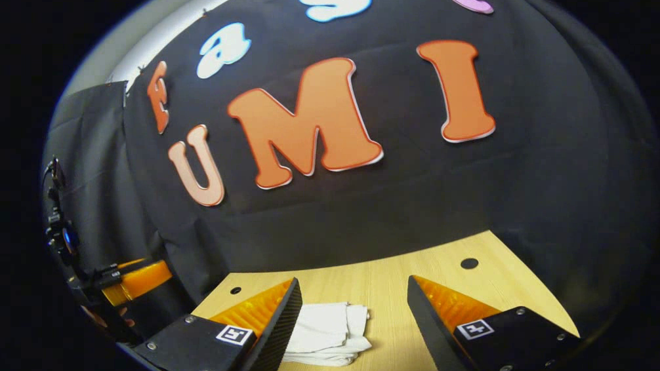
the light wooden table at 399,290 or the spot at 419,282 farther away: light wooden table at 399,290
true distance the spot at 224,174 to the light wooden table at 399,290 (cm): 64.3
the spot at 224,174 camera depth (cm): 59.9
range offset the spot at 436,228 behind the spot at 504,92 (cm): 22.2
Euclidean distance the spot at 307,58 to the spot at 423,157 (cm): 40.3
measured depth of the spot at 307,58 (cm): 42.1
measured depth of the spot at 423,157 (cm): 47.7
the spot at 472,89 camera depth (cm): 37.1
